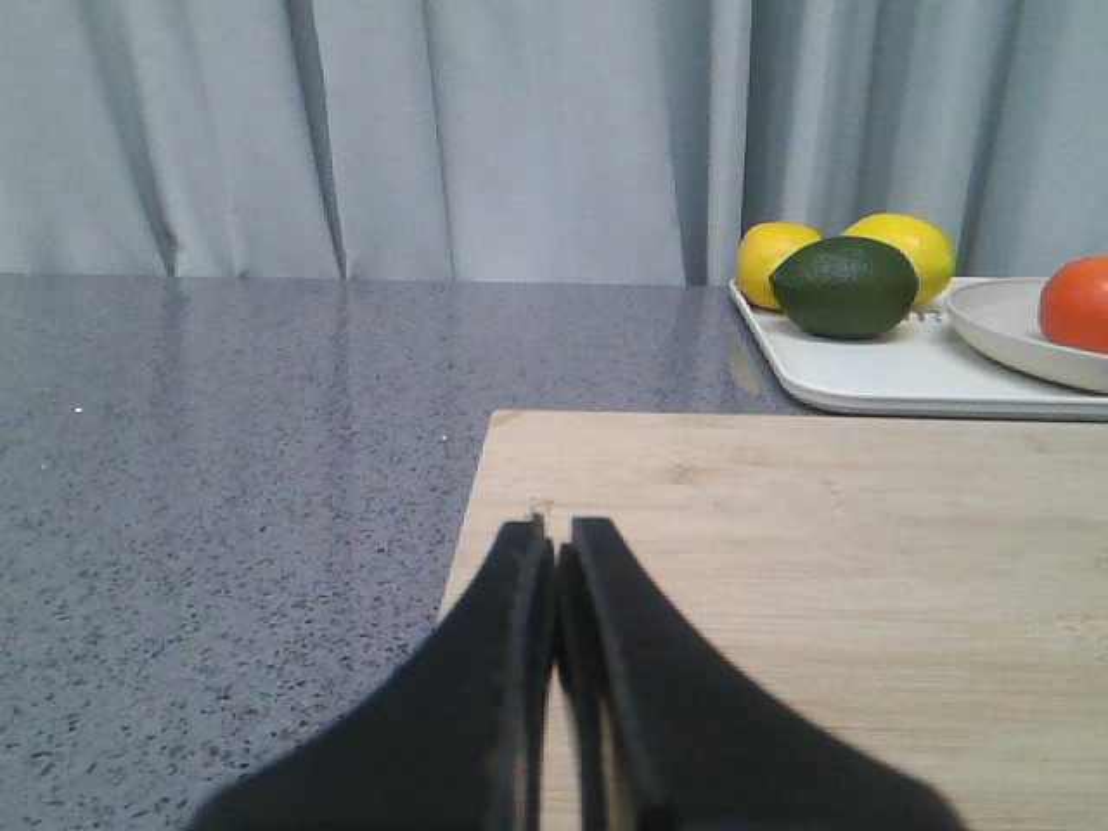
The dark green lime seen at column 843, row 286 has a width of 8 cm.
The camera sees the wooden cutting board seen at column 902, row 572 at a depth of 27 cm.
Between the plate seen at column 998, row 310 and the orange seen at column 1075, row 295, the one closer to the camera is the orange.
